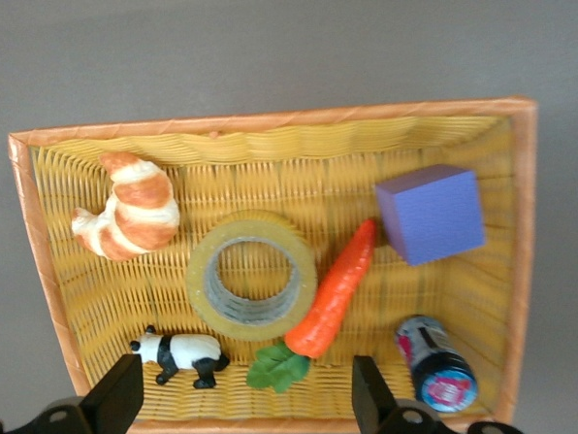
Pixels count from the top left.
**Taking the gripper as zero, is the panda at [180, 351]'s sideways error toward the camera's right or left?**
Left.

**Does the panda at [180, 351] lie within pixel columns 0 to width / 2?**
Yes.

